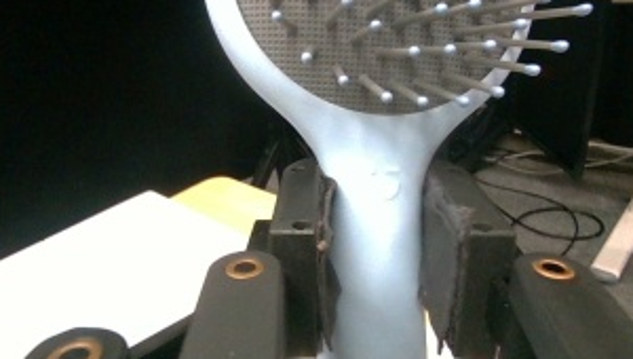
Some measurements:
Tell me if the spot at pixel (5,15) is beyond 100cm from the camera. no
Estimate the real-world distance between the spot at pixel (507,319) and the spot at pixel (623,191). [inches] 74.1in
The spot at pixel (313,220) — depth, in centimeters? 7.5cm
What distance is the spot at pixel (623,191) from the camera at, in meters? 1.617m
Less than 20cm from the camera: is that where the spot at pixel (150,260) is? no
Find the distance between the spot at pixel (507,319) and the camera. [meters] 0.071m
